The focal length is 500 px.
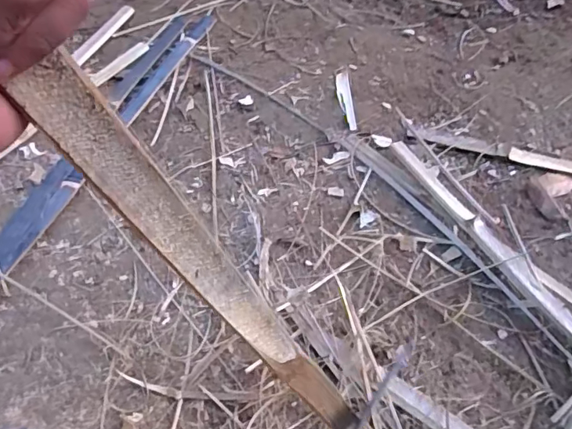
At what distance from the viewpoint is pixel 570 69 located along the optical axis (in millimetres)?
1136

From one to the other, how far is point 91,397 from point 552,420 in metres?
0.607

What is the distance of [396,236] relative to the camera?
83.6 cm

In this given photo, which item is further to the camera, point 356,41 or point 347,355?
point 356,41

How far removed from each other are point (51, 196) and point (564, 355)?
0.809m

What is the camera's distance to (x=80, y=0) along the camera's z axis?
0.539 feet

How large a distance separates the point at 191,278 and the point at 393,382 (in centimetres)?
47.2

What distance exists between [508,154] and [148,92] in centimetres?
68.3

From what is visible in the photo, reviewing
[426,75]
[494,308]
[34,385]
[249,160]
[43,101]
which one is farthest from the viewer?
[426,75]

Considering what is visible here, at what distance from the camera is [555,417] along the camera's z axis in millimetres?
683

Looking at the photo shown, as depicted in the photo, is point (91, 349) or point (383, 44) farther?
point (383, 44)

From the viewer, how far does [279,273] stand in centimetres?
75.3

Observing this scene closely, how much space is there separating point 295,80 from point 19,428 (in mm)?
768

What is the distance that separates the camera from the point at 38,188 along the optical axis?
79.2 cm

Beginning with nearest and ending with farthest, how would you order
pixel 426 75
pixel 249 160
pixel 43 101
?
pixel 43 101
pixel 249 160
pixel 426 75

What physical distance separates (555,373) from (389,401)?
0.898 ft

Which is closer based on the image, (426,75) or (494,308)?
(494,308)

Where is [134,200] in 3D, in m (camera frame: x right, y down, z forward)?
(-0.071, -0.007, 0.231)

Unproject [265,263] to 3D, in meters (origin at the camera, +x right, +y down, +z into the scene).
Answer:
(-0.032, 0.074, 0.757)

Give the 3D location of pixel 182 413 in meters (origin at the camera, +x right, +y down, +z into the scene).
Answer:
(-0.133, 0.256, 0.633)

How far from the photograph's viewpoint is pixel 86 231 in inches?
29.82

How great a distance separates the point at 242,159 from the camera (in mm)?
882

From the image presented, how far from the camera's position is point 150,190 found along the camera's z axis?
0.767 feet
